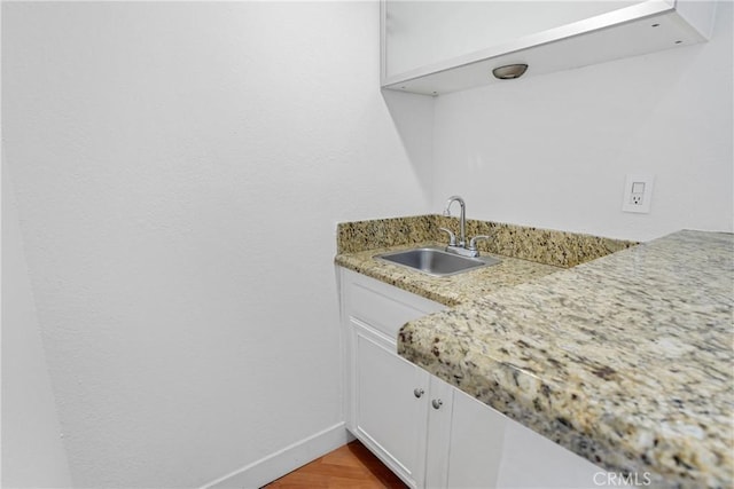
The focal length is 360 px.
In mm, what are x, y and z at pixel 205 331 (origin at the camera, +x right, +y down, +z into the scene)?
(-566, 306, 1268)

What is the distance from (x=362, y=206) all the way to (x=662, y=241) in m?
1.03

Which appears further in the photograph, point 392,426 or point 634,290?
point 392,426

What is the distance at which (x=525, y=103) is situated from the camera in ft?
4.69

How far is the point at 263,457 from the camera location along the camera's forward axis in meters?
1.45

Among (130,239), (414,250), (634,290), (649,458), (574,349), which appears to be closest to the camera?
(649,458)

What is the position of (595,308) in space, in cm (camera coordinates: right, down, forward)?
(31, 9, 50)

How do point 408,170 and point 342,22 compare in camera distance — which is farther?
point 408,170

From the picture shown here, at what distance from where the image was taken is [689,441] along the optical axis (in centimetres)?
26

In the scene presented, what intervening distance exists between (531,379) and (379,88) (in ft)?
4.80

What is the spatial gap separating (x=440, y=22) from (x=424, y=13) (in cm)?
8

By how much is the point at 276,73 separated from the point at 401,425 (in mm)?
1351

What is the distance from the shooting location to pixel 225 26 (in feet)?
3.82

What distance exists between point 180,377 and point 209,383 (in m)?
0.10

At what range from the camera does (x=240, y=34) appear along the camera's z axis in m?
1.19

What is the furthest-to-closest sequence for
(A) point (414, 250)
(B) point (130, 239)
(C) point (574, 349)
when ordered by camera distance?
1. (A) point (414, 250)
2. (B) point (130, 239)
3. (C) point (574, 349)

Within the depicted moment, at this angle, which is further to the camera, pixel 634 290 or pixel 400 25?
pixel 400 25

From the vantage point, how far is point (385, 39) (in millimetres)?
1494

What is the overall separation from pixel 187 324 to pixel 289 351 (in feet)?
1.35

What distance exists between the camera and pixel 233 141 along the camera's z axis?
48.4 inches

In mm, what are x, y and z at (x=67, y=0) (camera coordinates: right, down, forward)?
(-775, -631, 933)

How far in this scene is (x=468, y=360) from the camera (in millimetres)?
377

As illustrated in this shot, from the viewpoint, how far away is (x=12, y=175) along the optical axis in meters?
0.91
